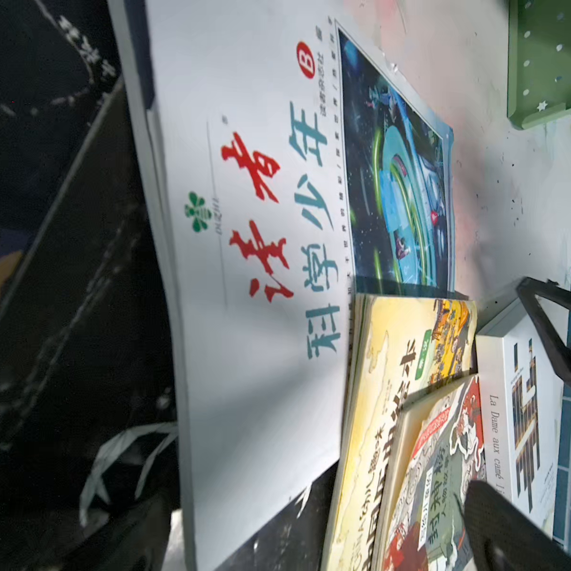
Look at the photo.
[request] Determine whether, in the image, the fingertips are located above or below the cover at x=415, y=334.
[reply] Below.
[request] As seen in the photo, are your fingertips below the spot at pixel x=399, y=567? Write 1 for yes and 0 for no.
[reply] 0.
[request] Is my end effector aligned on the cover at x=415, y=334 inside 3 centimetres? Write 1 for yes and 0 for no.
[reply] 0
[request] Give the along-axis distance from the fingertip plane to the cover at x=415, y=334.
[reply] 3.8 inches.
